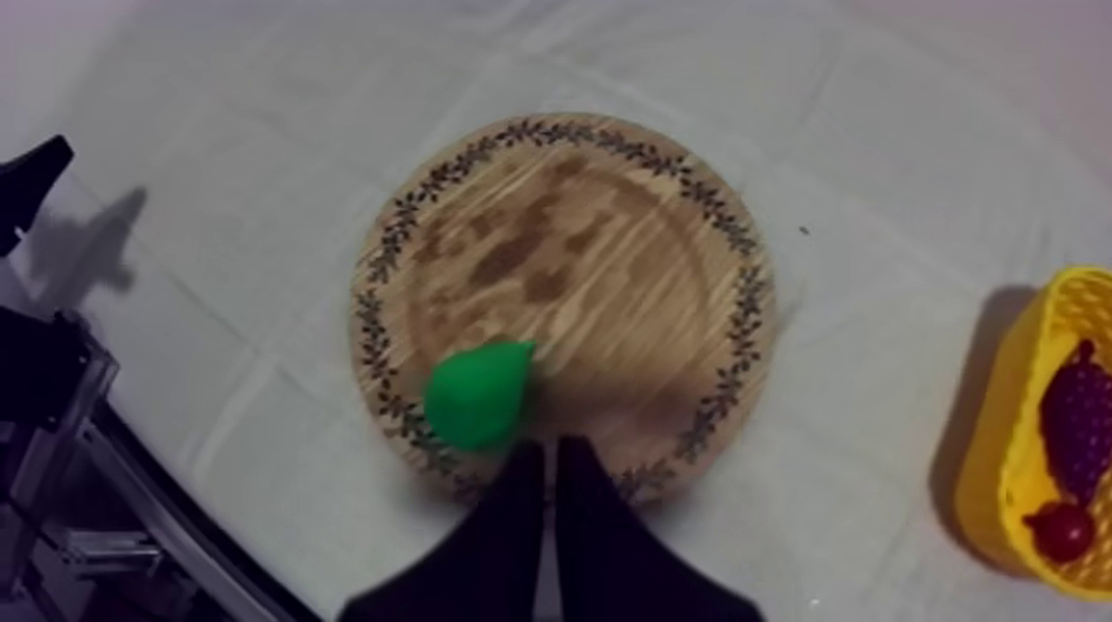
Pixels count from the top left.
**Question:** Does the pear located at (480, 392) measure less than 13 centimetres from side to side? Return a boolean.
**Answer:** true

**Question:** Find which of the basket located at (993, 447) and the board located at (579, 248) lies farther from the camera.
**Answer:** the board

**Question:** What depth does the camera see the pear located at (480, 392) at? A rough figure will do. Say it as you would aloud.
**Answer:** thirty-eight centimetres

